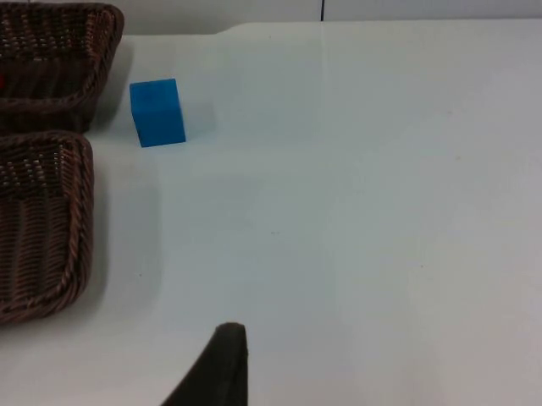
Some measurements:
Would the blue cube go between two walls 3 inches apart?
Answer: yes
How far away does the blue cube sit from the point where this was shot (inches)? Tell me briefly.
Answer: The camera is separated from the blue cube by 20.9 inches.
